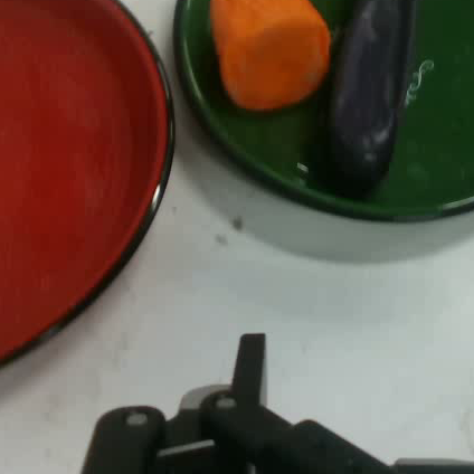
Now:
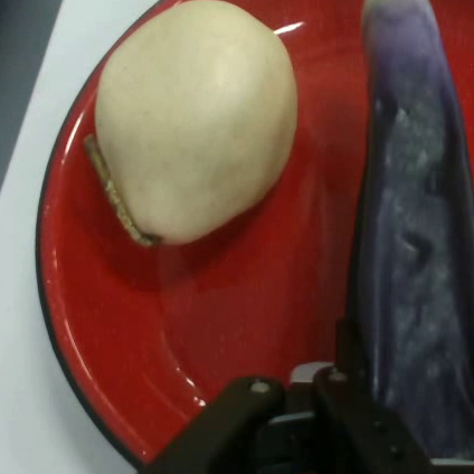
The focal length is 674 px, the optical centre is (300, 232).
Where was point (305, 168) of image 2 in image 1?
out of view
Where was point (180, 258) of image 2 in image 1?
out of view
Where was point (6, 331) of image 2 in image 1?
out of view
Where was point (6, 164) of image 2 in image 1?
out of view
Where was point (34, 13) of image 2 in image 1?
out of view
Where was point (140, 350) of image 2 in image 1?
out of view
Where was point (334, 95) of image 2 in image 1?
out of view
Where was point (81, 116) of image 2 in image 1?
out of view
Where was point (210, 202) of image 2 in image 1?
out of view
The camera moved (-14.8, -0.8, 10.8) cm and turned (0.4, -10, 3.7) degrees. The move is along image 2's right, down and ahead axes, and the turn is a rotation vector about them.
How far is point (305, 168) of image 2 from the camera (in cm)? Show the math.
In image 1: out of view, so can't triangulate
Estimated depth ~ 28.0 cm
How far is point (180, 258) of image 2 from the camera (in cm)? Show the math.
In image 1: out of view, so can't triangulate
Estimated depth ~ 27.3 cm
